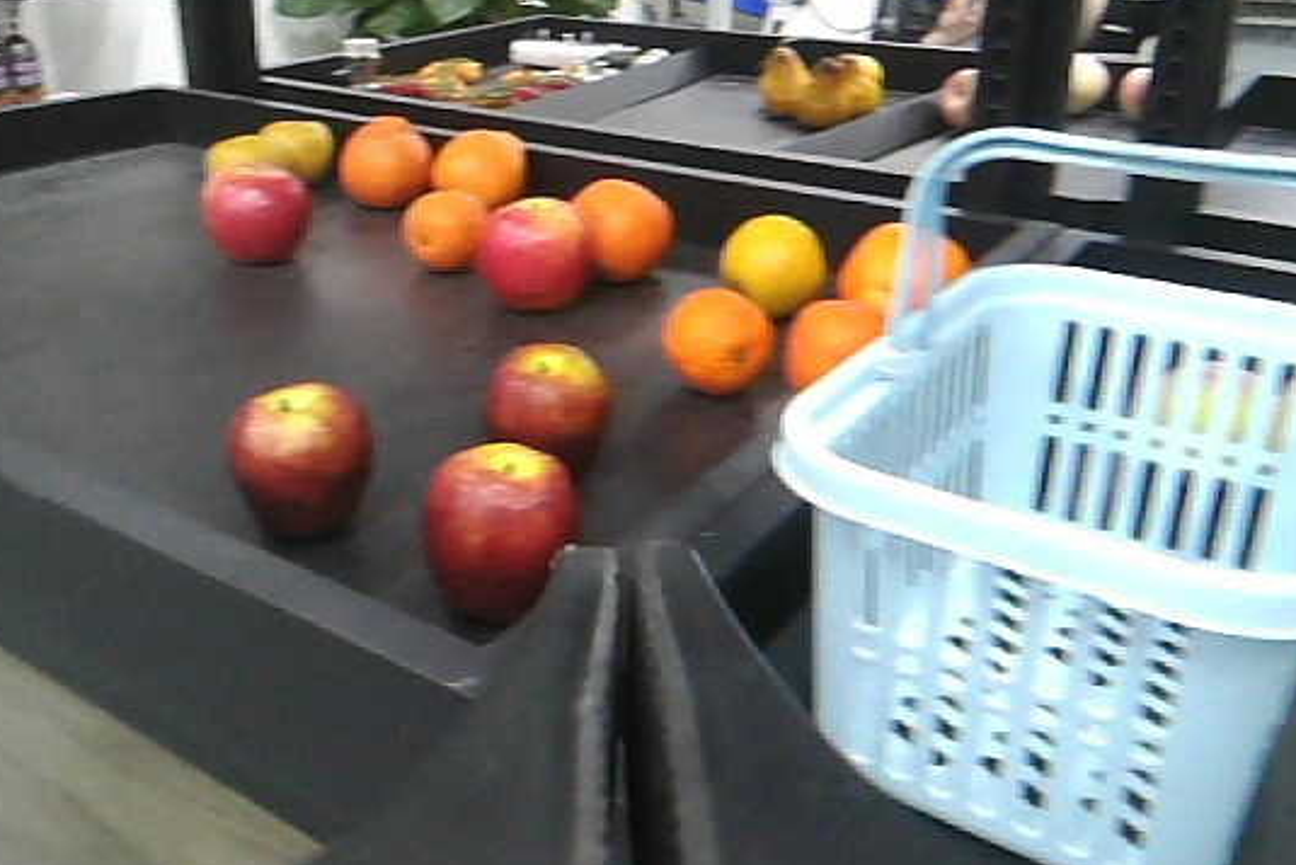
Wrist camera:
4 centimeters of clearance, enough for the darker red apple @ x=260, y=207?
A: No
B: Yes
A

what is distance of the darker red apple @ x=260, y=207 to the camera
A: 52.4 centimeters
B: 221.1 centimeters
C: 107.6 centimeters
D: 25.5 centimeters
C

